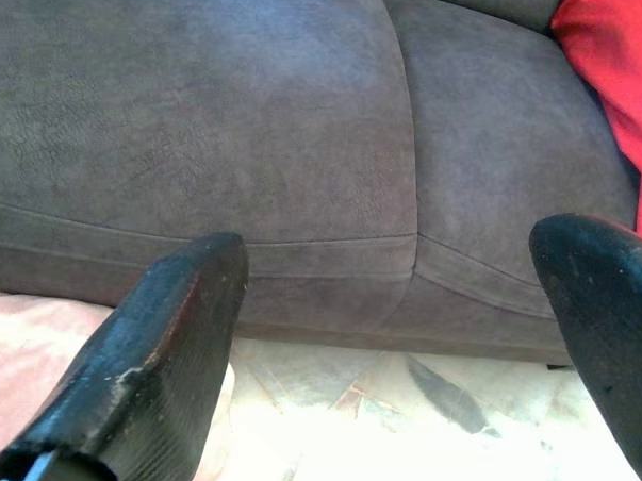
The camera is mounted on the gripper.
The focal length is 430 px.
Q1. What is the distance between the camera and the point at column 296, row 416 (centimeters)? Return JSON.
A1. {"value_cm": 68.1}

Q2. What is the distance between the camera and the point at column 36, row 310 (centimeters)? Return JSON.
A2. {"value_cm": 40.1}

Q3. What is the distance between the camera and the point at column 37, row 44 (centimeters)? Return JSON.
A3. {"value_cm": 35.0}

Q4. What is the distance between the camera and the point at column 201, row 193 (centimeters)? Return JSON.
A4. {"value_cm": 36.3}

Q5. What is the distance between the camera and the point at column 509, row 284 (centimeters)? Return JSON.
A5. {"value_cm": 47.2}

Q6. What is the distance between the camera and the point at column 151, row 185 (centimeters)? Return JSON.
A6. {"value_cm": 35.1}

